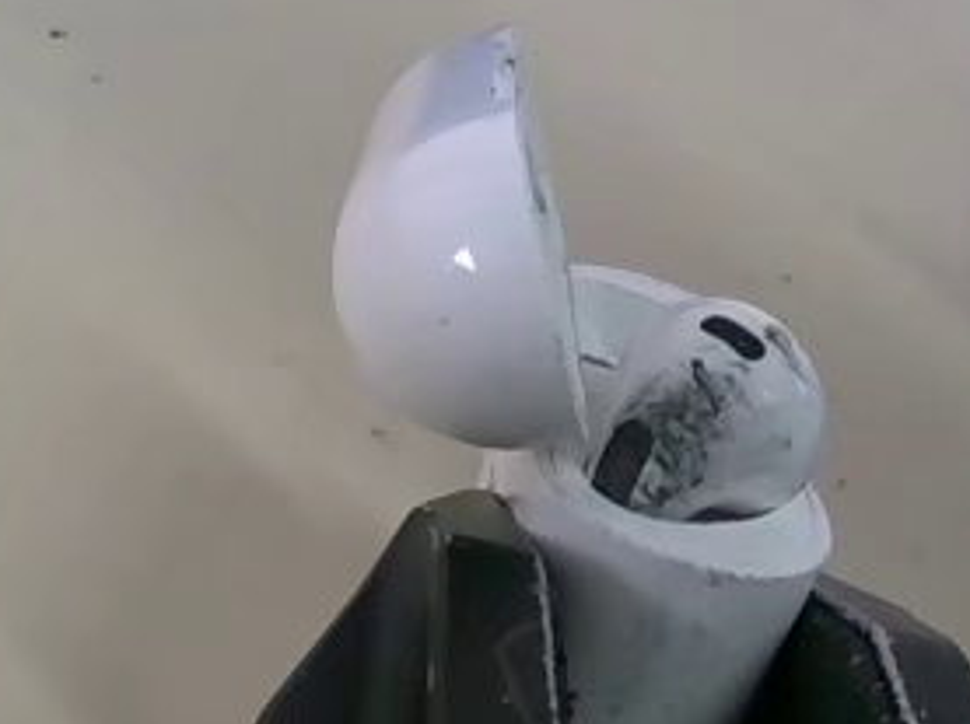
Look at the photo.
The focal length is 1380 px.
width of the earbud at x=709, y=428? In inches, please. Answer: 0.5 in.
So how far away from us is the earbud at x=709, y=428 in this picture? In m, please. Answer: 0.079 m.
